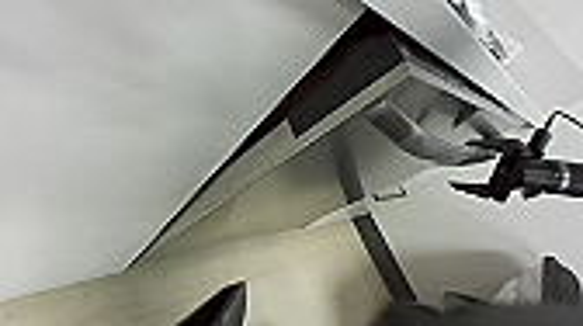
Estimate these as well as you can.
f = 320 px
From this vantage point, how far off is the white cabinet panel at <130, 112> (m)? A rough figure will do.
0.29 m

How much larger is the depth of point <338, 237> than that of point <230, 67> (m)? A rough figure will do.
1.17 m

From the camera's point of view, which is nearer: point <220, 282> or point <251, 53>?
point <251, 53>

For this image, determine the depth of point <529, 64>. Report lengths in m. A rough figure will do.
1.11 m

